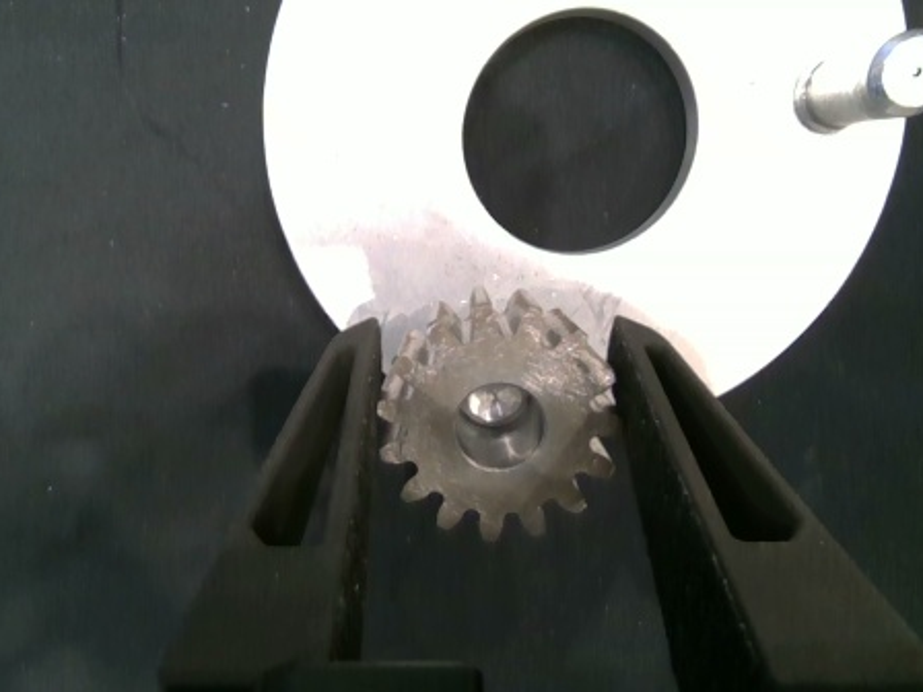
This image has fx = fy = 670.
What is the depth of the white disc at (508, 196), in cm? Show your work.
Actual size ≈ 13.4 cm
Edge pixels: (275, 196), (884, 196)
Size in pixels = 884 − 275 = 609 px
Distance = focal length × actual size ÷ size in pixels = 670 × 13.4 ÷ 609 = 14.7 cm
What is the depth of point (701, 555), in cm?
7.7
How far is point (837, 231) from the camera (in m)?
0.147
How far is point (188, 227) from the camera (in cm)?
16.0
